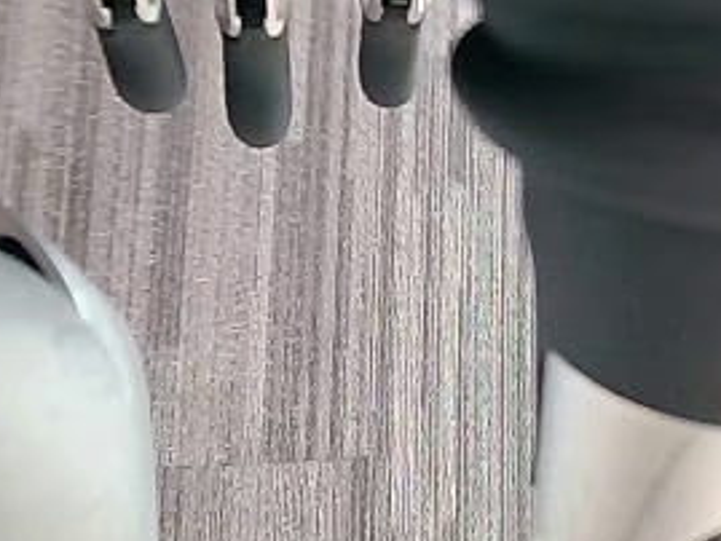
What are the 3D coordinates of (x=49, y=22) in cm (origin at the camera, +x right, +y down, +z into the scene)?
(-22.2, -17.6, 58.3)

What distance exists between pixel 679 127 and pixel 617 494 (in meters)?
0.032

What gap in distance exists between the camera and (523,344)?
819 mm

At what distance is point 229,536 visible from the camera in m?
0.619

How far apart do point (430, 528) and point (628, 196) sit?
72.1cm

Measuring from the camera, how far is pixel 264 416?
25.46 inches

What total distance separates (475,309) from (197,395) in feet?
0.984

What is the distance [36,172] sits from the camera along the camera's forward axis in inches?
22.26

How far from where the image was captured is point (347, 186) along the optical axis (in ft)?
2.358

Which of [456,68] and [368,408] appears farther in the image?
[368,408]

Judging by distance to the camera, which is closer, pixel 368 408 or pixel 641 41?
pixel 641 41

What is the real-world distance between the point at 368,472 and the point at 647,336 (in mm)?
664

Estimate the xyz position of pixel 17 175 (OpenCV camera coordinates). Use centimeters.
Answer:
(-23.6, -6.5, 55.8)

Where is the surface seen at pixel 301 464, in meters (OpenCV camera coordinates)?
(-0.050, 0.161, 0.662)

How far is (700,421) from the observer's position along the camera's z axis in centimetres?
6.1

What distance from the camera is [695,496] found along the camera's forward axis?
64 mm

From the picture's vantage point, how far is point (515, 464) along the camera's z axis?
795 millimetres

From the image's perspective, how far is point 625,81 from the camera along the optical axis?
5.0 cm

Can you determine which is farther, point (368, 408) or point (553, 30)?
point (368, 408)
